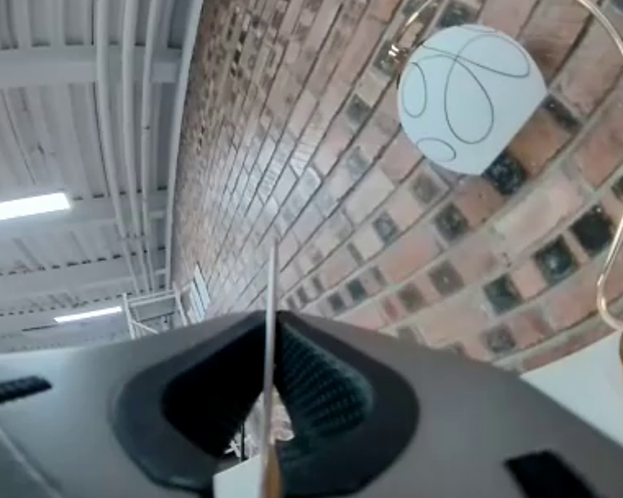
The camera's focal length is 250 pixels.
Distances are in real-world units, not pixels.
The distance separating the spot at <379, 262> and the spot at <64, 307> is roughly 583.3 cm.
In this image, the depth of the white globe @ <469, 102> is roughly 14.5 cm.
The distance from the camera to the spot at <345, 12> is 32.6 cm.
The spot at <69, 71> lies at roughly 80.5 cm from the camera.
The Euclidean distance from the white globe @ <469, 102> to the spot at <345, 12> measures 37.7 cm.
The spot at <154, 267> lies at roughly 365.4 cm from the camera.
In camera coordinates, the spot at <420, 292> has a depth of 41.4 cm.
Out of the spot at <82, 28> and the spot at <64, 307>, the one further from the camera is the spot at <64, 307>.
